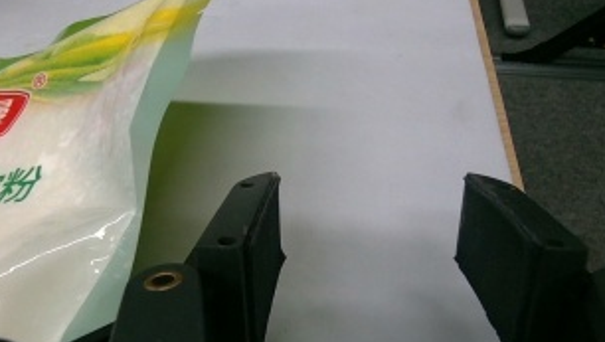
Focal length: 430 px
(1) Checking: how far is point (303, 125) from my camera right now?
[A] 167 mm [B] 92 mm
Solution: [A]
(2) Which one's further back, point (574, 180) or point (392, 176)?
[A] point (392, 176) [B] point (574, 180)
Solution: [B]
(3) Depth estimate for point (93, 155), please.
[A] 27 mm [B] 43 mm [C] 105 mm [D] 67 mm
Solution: [C]
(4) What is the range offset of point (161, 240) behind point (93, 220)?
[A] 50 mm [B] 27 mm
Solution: [A]
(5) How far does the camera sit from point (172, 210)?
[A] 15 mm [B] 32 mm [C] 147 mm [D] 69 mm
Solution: [C]
